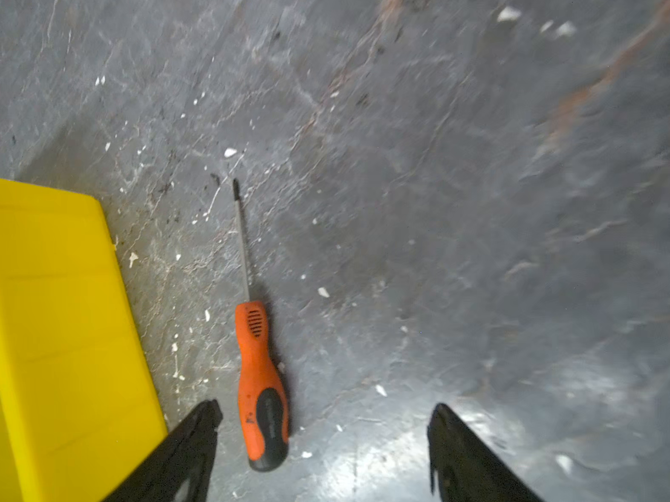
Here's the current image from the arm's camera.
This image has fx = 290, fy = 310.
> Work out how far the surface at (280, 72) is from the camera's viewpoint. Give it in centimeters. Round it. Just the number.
17
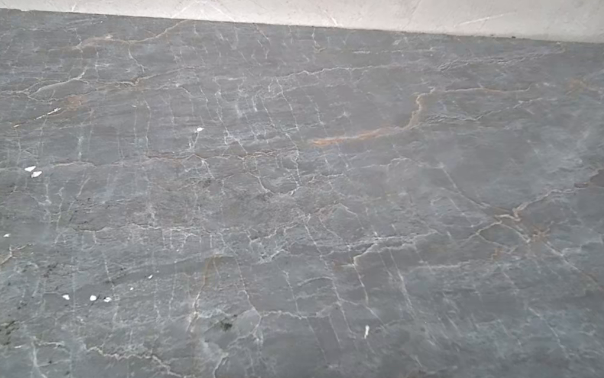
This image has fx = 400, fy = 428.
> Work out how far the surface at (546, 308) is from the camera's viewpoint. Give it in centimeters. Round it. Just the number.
20
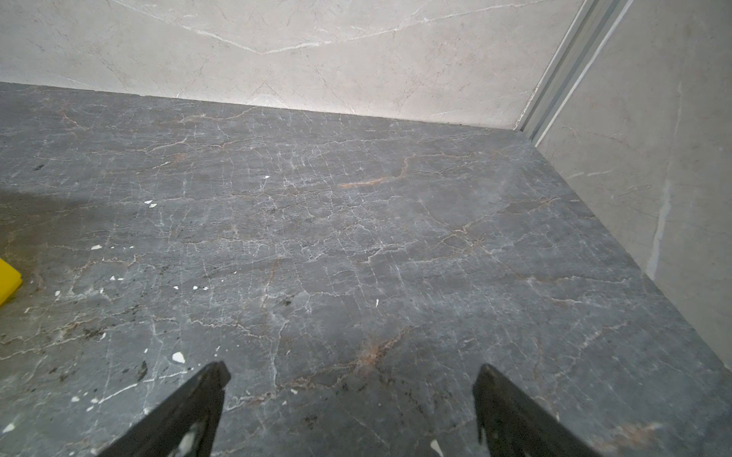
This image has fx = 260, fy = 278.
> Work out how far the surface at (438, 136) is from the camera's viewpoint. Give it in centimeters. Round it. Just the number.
37
